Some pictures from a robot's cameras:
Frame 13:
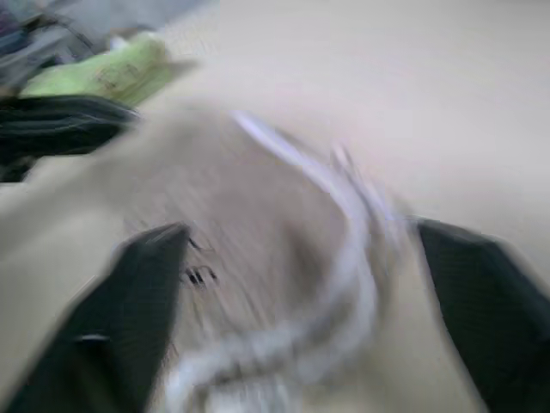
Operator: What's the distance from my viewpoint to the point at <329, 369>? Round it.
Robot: About 13 cm
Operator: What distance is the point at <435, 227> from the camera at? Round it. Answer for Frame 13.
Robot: About 9 cm
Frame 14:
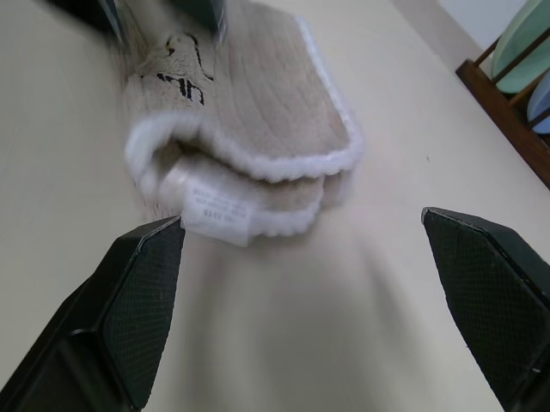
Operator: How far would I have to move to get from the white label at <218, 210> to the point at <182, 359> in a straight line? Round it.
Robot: About 5 cm
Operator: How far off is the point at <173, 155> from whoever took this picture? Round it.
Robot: About 12 cm
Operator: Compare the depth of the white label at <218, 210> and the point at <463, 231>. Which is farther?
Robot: The white label at <218, 210>
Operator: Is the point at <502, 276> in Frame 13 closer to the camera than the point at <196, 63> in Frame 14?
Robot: Yes
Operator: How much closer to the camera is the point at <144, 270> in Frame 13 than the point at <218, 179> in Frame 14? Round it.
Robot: 6 cm
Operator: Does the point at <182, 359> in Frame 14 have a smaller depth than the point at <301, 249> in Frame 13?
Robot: Yes
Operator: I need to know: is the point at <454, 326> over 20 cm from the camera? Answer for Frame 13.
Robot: No
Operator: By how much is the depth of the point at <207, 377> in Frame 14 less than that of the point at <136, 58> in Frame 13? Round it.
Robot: 27 cm
